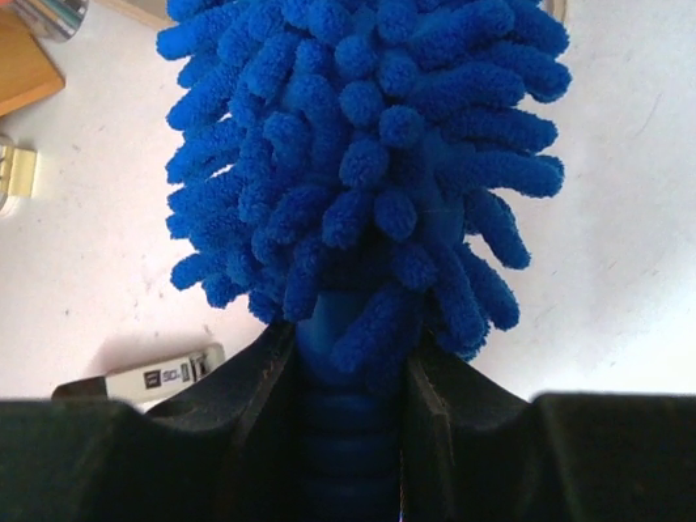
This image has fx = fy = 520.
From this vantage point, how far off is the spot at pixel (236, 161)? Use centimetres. 11.3 centimetres.
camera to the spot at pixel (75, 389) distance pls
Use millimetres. 411 millimetres.
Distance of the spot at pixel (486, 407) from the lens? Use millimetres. 76 millimetres.
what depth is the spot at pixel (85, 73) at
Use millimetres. 511 millimetres.
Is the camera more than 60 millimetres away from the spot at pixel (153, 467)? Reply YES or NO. NO.
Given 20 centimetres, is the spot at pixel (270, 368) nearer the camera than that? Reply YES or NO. YES.
